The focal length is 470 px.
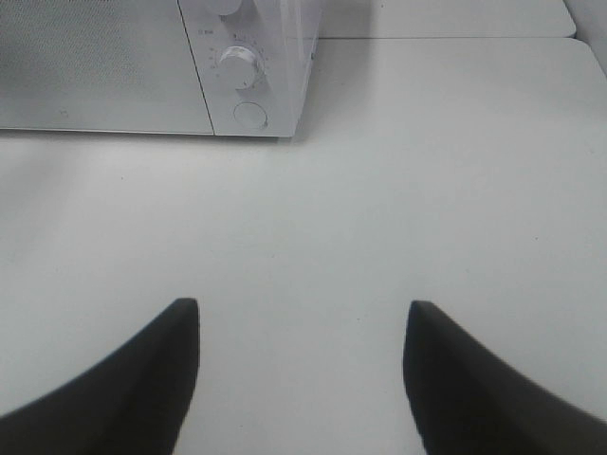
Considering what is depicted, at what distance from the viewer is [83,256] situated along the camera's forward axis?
0.45 metres

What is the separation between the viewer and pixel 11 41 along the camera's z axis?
0.45m

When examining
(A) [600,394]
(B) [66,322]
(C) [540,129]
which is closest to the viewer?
(A) [600,394]

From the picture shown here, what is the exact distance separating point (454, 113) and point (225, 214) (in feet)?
0.92

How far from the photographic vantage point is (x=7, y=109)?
521mm

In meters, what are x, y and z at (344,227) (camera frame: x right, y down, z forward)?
(0.039, 0.015, 0.445)

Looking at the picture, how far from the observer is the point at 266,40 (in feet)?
1.42

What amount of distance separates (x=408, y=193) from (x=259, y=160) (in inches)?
6.45

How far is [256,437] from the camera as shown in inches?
12.98

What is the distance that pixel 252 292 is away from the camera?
40.7cm

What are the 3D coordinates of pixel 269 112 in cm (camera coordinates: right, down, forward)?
(-3.5, -10.2, 49.1)

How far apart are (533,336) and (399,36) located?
446 millimetres

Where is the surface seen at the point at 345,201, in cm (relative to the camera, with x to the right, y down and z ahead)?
(4.1, -0.9, 46.6)

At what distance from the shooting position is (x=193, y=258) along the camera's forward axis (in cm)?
43.7

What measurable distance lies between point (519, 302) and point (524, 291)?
0.01m

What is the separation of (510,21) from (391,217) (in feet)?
1.26

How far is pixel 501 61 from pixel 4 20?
21.22 inches

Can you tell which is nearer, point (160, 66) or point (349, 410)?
point (349, 410)

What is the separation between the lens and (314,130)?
0.54 metres

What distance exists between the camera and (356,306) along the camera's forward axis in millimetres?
387

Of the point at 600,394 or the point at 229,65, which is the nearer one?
the point at 600,394

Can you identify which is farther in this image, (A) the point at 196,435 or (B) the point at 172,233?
(B) the point at 172,233

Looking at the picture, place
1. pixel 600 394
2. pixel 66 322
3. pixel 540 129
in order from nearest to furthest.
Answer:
pixel 600 394 → pixel 66 322 → pixel 540 129
